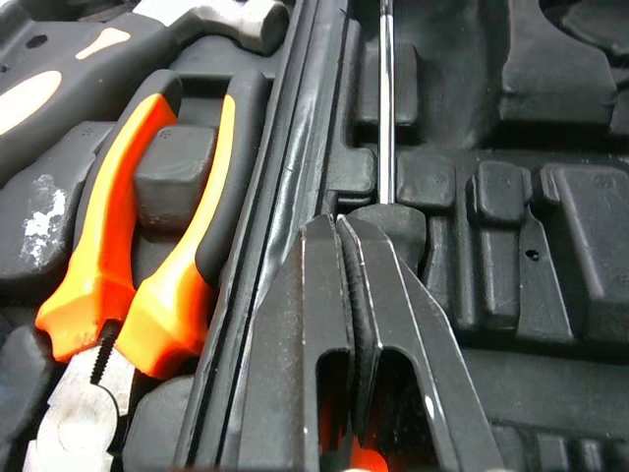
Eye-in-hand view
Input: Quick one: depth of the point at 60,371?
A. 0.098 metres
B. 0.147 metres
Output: A
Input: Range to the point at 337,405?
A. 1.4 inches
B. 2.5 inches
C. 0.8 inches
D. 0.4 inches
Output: B
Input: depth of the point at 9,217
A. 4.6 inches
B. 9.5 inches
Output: A
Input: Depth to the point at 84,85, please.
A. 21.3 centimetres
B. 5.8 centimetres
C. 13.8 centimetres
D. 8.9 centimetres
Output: C
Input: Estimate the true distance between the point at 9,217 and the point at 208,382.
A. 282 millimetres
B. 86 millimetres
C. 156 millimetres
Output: B
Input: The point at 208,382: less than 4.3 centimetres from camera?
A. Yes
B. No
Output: B
